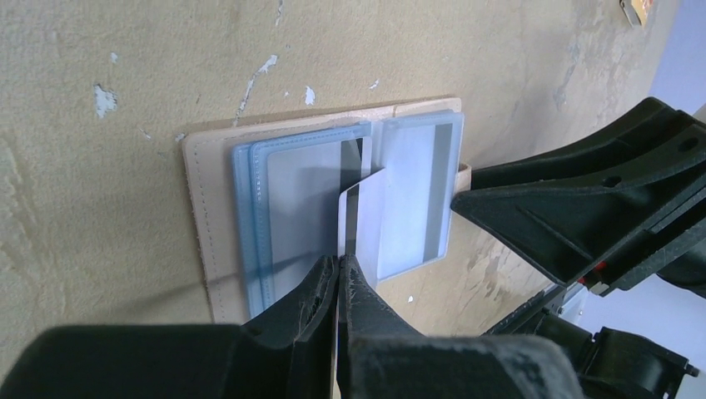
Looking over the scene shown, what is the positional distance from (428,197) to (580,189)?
0.256 feet

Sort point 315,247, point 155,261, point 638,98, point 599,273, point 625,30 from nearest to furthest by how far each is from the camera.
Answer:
point 155,261 → point 315,247 → point 599,273 → point 625,30 → point 638,98

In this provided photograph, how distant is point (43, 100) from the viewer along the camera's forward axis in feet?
0.303

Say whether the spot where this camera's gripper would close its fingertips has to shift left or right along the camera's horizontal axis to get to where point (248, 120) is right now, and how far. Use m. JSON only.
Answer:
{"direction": "left", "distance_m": 0.033}

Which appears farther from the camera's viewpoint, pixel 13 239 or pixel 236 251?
pixel 236 251

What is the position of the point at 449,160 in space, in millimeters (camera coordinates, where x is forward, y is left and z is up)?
(207, -53, 24)

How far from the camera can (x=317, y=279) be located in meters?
0.109

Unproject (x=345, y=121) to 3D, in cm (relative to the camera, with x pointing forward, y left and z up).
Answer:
(16.1, 0.6, 3.7)

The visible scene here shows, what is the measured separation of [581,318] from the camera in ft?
2.247

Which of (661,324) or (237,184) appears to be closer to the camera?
(237,184)

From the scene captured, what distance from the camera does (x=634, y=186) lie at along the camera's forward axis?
17.1 centimetres

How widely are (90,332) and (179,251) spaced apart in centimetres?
10.5

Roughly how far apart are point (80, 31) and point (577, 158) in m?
0.234

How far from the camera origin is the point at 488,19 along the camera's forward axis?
0.211m

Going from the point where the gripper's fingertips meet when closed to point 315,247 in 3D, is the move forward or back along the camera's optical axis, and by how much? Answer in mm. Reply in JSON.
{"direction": "forward", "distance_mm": 20}

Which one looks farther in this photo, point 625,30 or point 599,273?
point 625,30

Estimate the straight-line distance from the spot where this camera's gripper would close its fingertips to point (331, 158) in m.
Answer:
0.046

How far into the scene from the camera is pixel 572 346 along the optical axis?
41.5 cm

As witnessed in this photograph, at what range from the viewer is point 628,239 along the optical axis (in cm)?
17.9

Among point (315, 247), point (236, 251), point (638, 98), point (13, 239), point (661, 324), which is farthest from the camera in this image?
point (661, 324)

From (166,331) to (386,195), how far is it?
0.156m

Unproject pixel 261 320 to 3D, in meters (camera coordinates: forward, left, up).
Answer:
(0.079, 0.022, -0.026)

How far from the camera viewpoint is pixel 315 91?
147 mm

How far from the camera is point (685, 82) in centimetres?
52.1

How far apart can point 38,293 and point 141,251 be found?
28mm

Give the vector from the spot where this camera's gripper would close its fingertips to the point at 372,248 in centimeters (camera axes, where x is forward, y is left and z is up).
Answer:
(3.1, -1.5, 0.2)
